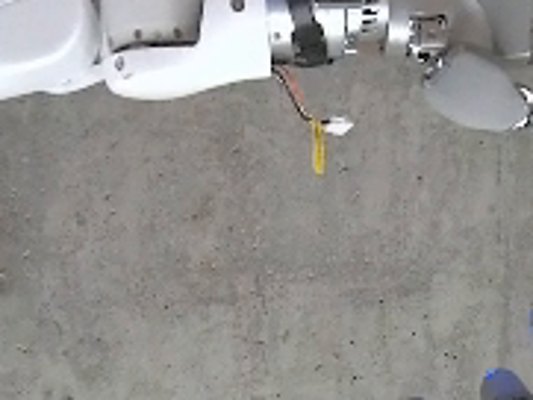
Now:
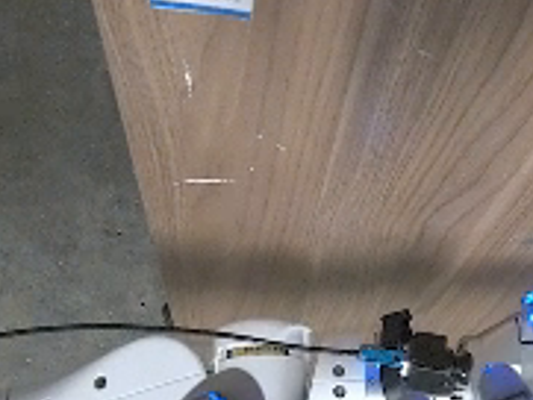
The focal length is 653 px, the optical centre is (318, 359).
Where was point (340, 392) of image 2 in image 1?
[238, 5]
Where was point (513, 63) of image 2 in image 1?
out of view
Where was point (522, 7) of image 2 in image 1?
out of view
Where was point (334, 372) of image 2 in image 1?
out of view
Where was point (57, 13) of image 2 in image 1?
out of view
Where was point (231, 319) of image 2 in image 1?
out of view
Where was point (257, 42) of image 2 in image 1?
out of view
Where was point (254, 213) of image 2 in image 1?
out of view
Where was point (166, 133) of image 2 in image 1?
out of view
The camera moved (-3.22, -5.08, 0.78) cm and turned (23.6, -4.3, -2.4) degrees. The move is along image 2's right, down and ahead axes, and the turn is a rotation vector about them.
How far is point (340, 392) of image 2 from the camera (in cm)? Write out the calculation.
Match in image 1: (238, 5)
Lens distortion: small, but non-square pixels can throw off triangulation
Depth by eye ≈ 53.5 cm
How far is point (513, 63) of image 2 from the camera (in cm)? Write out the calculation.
Match in image 1: out of view, so can't triangulate
Depth by eye ≈ 27.9 cm
